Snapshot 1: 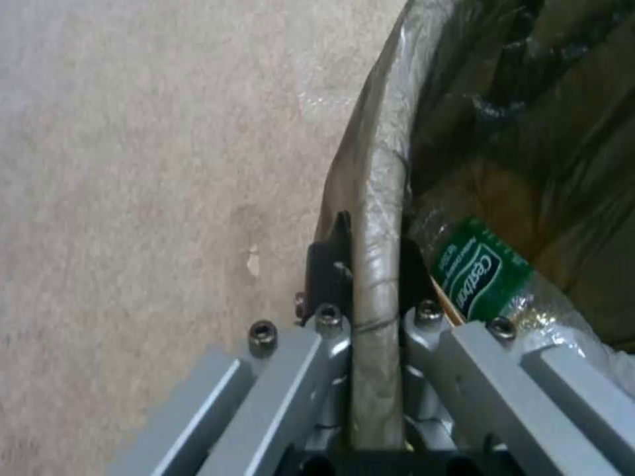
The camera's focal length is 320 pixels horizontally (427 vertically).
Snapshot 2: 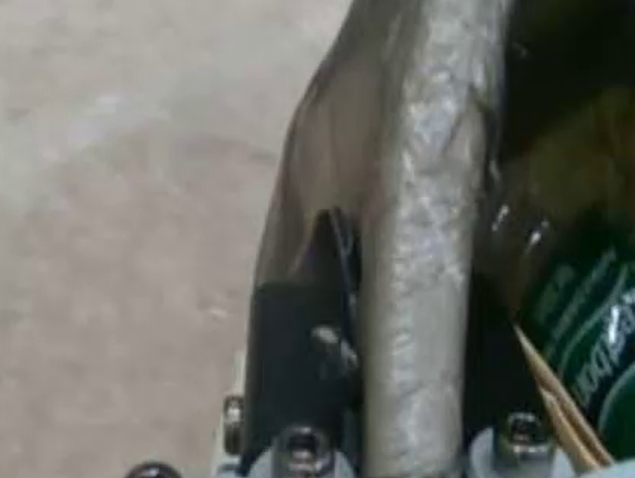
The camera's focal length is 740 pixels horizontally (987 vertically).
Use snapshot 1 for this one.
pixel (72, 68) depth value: 472 millimetres
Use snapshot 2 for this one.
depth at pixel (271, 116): 550 millimetres
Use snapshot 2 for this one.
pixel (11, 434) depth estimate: 427 millimetres
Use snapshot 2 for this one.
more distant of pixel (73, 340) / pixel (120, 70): pixel (120, 70)
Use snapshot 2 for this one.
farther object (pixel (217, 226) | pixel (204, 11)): pixel (204, 11)
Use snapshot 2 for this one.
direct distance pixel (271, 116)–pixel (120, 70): 122 millimetres
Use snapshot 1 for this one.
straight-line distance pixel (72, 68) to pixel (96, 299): 276 millimetres
